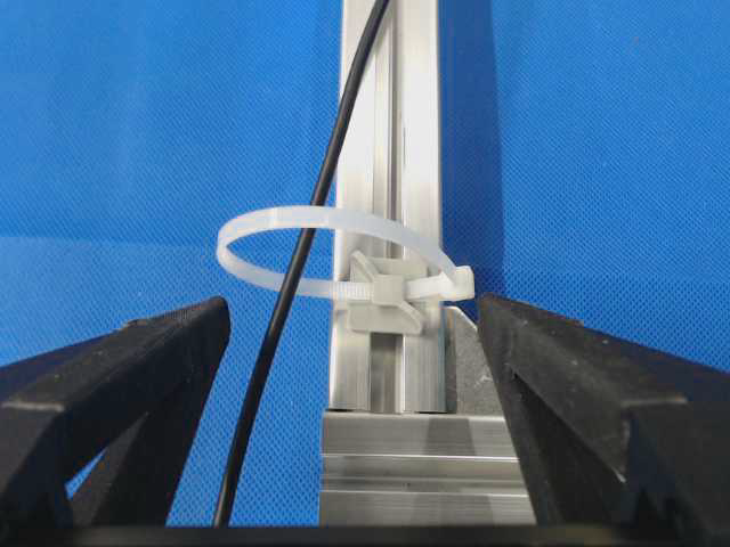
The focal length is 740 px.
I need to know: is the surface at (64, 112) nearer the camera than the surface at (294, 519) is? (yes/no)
No.
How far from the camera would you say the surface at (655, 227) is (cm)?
23.2
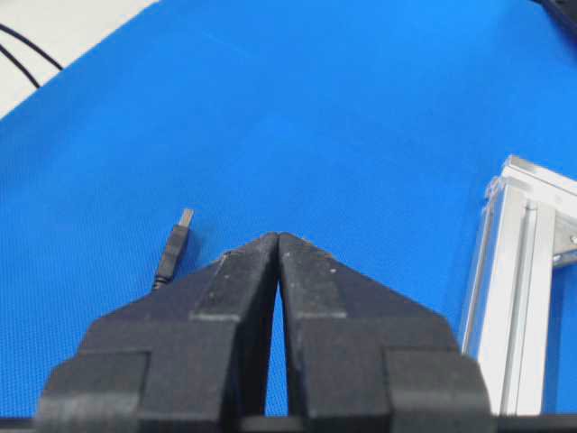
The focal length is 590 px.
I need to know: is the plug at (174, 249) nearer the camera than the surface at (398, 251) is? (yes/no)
Yes.
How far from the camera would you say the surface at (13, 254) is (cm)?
25.6
